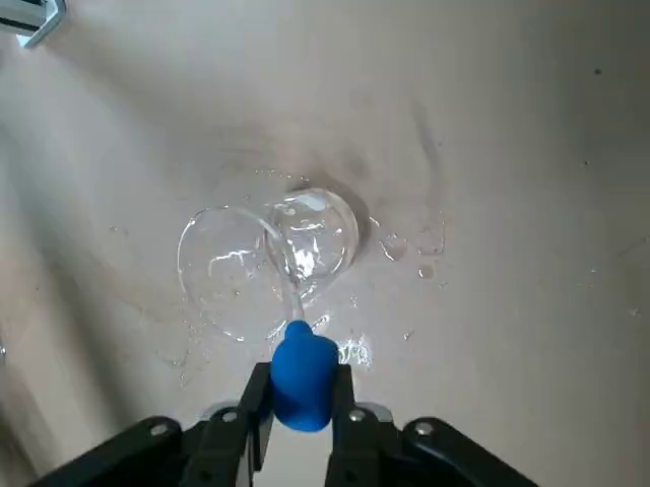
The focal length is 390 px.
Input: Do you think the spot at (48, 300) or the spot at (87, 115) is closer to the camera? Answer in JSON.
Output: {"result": "spot at (87, 115)"}
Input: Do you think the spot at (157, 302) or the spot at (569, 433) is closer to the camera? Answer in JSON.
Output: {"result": "spot at (569, 433)"}
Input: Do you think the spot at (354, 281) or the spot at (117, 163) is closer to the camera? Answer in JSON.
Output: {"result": "spot at (354, 281)"}
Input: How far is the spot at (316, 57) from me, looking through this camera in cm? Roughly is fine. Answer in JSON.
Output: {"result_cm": 32}
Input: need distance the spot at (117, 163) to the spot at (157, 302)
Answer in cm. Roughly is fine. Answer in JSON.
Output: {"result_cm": 17}
